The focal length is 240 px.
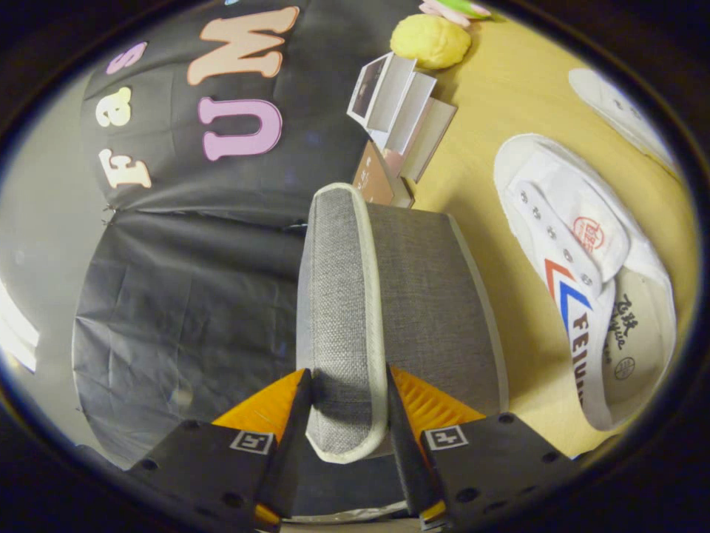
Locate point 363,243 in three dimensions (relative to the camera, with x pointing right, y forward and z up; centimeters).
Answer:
(0.5, 15.5, 1.7)

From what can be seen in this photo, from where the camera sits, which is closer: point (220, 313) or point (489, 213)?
point (489, 213)

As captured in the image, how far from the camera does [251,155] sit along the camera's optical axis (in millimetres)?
766

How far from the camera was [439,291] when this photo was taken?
0.188 metres

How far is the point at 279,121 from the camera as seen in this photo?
0.653 meters

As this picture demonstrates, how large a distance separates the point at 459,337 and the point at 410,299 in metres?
0.054

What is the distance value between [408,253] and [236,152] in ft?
2.861

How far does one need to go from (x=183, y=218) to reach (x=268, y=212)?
434 mm

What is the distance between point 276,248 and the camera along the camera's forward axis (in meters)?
0.967

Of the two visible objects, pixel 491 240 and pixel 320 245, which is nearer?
pixel 320 245

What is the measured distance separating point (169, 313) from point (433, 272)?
0.948 meters

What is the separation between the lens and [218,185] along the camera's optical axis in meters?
0.860

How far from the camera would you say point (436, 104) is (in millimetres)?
263

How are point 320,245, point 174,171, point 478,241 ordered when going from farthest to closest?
point 174,171 > point 478,241 > point 320,245

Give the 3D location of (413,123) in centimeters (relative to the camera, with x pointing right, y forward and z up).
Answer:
(8.9, 30.0, 25.0)

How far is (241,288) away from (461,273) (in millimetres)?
830

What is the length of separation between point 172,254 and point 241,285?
388 mm

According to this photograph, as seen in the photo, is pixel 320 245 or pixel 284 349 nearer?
pixel 320 245

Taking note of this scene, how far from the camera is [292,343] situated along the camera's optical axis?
780 millimetres

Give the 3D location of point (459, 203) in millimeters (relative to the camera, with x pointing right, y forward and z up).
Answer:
(140, 295, 98)

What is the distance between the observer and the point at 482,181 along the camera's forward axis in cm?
25.0

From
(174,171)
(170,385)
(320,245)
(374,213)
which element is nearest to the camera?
(320,245)

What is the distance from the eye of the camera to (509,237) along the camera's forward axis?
21.9 cm
